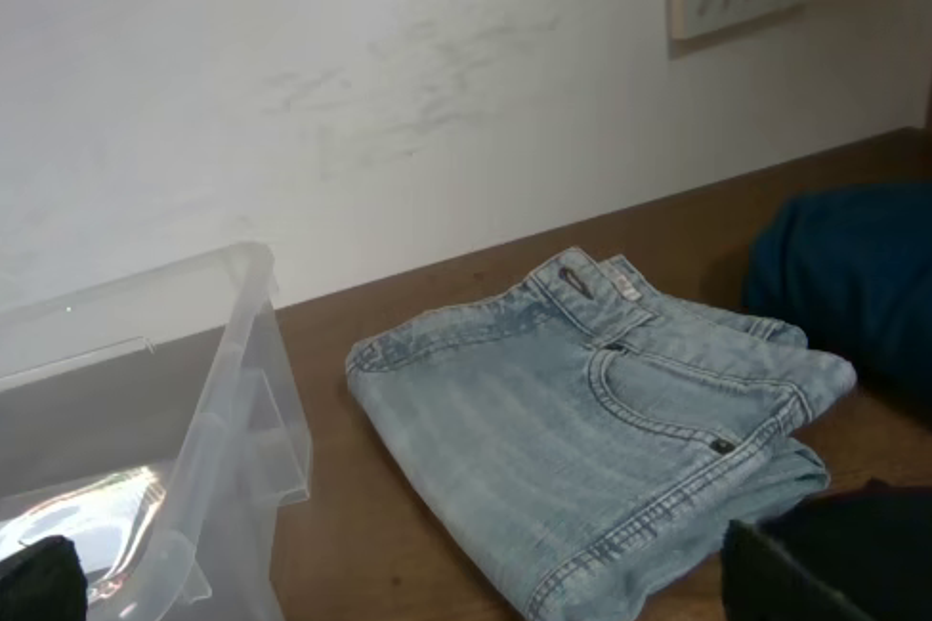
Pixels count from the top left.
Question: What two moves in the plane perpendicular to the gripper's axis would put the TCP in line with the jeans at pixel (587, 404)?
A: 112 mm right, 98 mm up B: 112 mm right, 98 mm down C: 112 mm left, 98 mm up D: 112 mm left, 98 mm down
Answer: B

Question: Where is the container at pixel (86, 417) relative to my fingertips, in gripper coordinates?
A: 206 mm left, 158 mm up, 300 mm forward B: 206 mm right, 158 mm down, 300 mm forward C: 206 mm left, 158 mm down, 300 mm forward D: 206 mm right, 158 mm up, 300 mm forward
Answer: C

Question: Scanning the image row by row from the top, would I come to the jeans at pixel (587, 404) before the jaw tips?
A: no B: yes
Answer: B

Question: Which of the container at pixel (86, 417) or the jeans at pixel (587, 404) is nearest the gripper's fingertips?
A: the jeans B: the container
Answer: A

